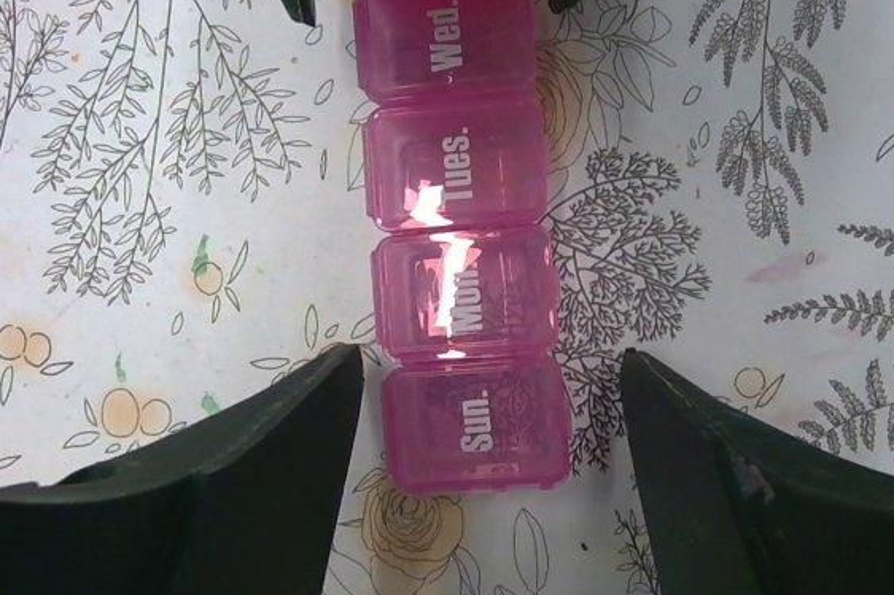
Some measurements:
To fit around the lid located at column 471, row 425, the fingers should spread 0.027 meters.
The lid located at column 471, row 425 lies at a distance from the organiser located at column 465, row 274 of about 0.032 meters.
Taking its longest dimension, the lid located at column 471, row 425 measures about 0.040 meters.
